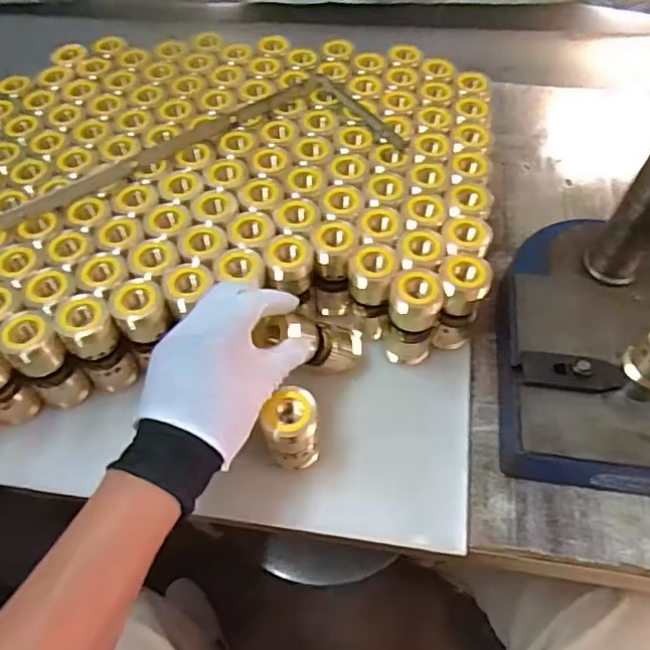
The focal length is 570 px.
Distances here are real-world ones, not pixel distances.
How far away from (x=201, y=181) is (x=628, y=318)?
1.285 feet

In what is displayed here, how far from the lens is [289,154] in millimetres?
537

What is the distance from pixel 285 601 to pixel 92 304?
0.826 m

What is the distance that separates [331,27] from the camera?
752mm

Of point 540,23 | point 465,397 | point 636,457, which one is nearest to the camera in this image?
point 636,457

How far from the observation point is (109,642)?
0.316 m

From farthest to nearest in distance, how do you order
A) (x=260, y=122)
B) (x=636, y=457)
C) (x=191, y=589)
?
(x=191, y=589) → (x=260, y=122) → (x=636, y=457)

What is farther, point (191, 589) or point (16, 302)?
point (191, 589)

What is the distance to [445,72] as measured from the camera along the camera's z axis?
61.1 centimetres

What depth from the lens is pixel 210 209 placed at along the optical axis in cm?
50.4

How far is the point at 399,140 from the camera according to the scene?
540mm

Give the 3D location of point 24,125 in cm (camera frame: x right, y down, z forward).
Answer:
(-30.2, -20.1, 57.6)

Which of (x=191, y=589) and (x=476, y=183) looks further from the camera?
(x=191, y=589)

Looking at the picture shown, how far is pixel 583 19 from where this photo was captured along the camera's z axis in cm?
69.4

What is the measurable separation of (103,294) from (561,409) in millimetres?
375

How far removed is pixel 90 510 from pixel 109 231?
241 mm

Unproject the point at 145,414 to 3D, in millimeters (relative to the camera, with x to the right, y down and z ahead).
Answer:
(-114, 57, 364)

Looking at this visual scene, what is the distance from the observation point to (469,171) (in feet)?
1.736

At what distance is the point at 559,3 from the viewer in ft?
2.251

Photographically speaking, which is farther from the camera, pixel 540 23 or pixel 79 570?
pixel 540 23

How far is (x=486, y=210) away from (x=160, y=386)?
1.028ft

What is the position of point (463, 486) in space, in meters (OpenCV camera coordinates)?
(0.108, 0.127, 0.449)

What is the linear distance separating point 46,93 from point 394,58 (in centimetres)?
37.3
